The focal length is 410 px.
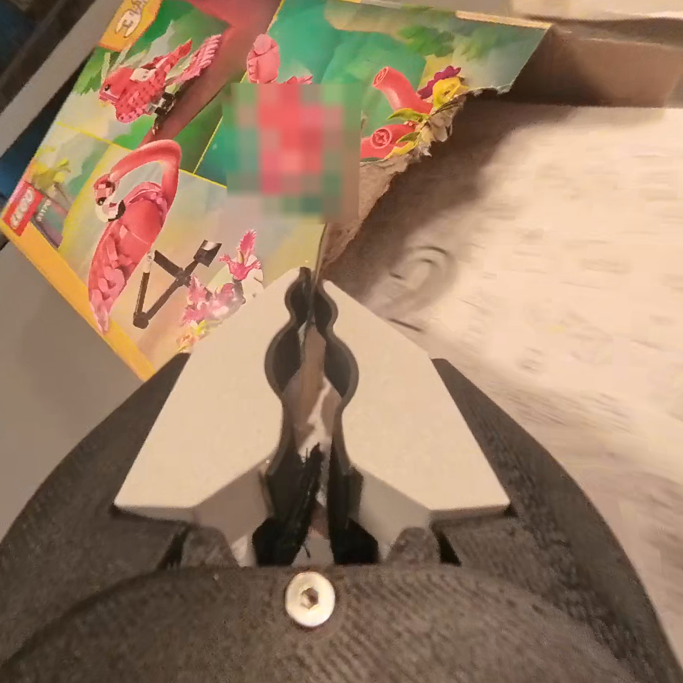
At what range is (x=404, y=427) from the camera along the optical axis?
0.264 ft

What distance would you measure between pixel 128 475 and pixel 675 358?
0.153 metres

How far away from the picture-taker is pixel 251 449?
74 mm

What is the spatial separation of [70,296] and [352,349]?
16.3 cm

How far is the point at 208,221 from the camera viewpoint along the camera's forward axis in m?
0.165

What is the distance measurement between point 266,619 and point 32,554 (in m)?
0.036

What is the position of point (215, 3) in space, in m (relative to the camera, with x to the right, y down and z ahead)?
(-0.065, -0.173, 0.195)

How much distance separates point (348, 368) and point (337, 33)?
15.3 cm

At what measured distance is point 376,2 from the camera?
0.541ft

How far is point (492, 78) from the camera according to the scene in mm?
139

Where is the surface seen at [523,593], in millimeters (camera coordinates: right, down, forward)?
(23, 32, 55)

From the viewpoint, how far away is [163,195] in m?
0.178

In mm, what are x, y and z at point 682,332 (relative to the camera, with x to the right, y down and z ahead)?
(104, -4, 133)

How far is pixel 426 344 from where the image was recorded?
16.5 centimetres

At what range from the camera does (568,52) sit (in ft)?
0.480

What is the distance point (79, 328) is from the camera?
288 mm

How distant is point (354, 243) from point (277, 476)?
141 mm

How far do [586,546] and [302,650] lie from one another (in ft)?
0.143
